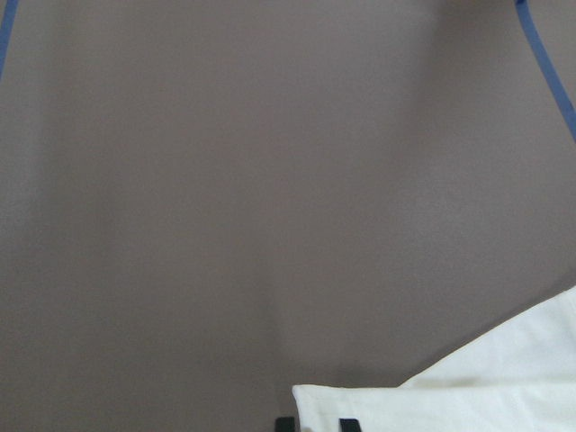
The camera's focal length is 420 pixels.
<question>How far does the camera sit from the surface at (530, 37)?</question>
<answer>As far as I can tell, the surface at (530, 37) is 0.315 meters from the camera.</answer>
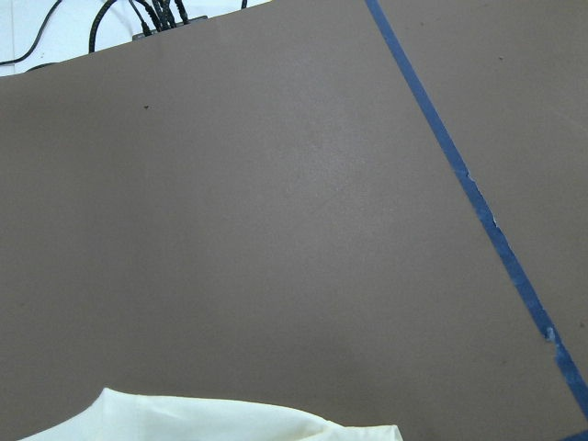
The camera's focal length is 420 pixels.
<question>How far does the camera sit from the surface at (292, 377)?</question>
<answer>As far as I can tell, the surface at (292, 377) is 0.263 meters from the camera.</answer>
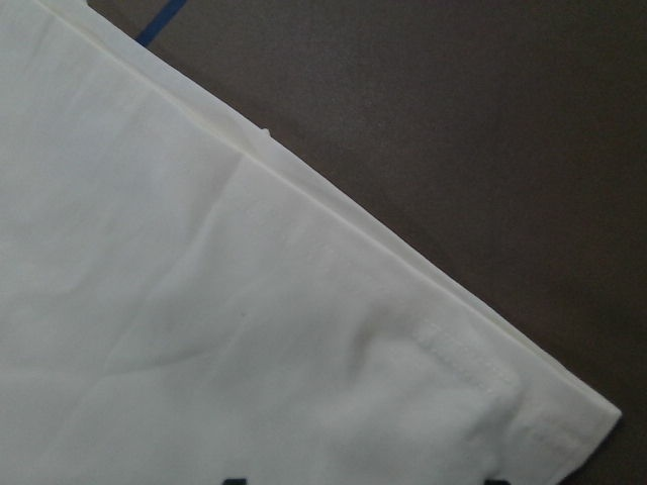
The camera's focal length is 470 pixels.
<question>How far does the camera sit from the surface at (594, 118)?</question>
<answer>As far as I can tell, the surface at (594, 118) is 0.161 meters from the camera.</answer>
